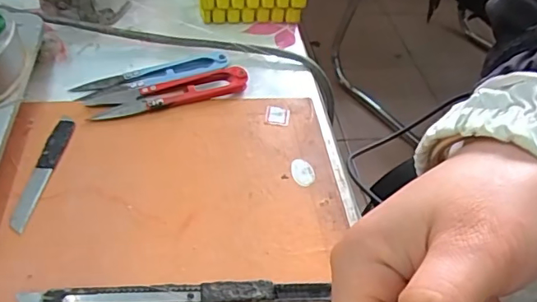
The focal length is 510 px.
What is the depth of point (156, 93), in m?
0.310
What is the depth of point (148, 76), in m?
0.325
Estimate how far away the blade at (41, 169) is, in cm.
27.0
